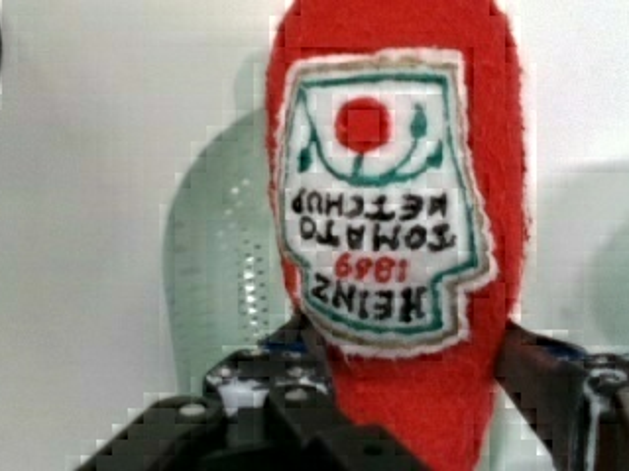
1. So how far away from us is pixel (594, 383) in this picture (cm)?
12.1 cm
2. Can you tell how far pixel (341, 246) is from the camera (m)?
0.139 m
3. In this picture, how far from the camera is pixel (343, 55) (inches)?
5.0 in
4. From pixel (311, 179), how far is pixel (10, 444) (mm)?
290 mm
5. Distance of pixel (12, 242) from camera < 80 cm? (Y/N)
Y
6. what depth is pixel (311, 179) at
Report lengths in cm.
13.6 cm
